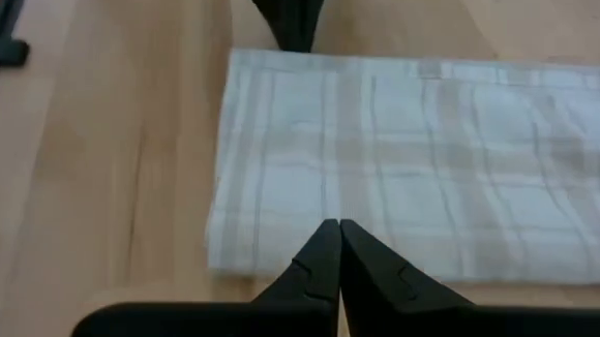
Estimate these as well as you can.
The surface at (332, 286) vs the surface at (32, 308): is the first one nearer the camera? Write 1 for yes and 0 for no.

1

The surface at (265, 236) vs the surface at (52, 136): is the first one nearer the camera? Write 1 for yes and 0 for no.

1

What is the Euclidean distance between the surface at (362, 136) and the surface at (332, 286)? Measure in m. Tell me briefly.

Estimated: 0.193 m.

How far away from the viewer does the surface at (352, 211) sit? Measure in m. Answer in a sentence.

The depth is 0.218 m.

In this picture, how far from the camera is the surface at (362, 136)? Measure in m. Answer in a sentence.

It's 0.247 m away.

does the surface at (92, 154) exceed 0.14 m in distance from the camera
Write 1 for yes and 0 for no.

1

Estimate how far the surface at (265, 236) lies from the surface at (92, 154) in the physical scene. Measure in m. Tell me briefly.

Just about 0.137 m.

